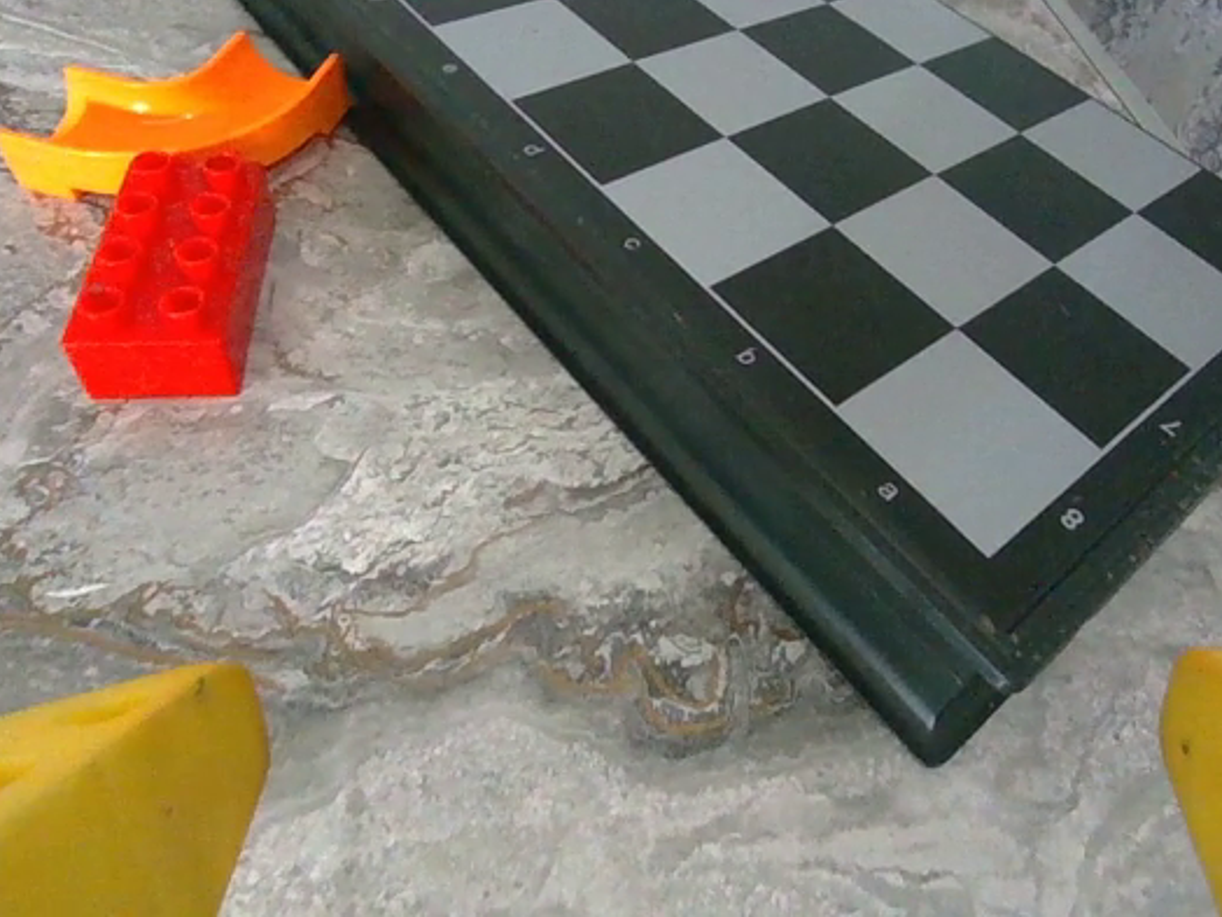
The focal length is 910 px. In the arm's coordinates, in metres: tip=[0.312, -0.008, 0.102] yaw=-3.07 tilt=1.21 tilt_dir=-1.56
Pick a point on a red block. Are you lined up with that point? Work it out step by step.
Red block: at (166, 276)
Where the gripper would land, going straight down: (643, 910)
Gap right in the image ≈ -0.115 m
Gap up in the image ≈ 0.119 m
Image right, in the arm's axes = (cos(yaw), sin(yaw)) = (cos(-3.07), sin(-3.07)) = (-0.997, -0.072)
Image up, in the arm's axes = (-sin(yaw), cos(yaw)) = (0.072, -0.997)
Move = gap right × image right + gap up × image up = -0.115 × (-0.997, -0.072) + 0.119 × (0.072, -0.997) = (0.123, -0.110) m
Goal = tip + move = (0.312, -0.008) + (0.123, -0.110) = (0.435, -0.118) m
Distance to move = √(0.123² + (-0.110)²) = 0.165 m
Lined up (within 0.02 m)? 0.165 ≥ 0.02, so no
